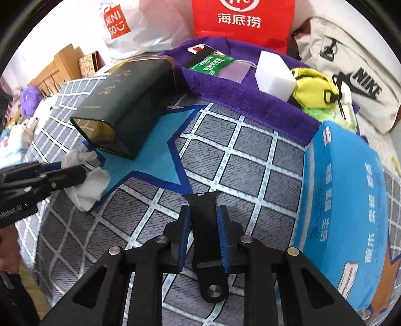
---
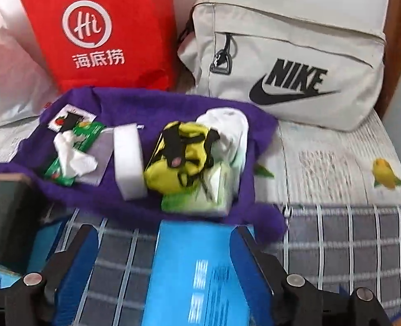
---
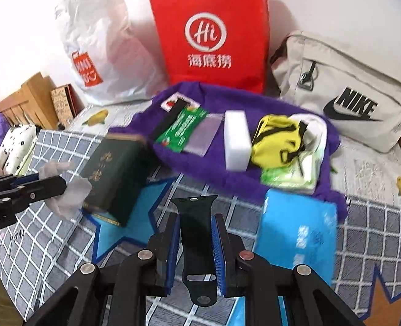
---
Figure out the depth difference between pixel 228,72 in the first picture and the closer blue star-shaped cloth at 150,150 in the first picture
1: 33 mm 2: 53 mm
2

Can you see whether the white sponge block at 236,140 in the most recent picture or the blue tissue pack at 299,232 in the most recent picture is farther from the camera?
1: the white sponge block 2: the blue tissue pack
1

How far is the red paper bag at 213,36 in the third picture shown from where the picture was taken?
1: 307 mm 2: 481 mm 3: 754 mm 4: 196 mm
1

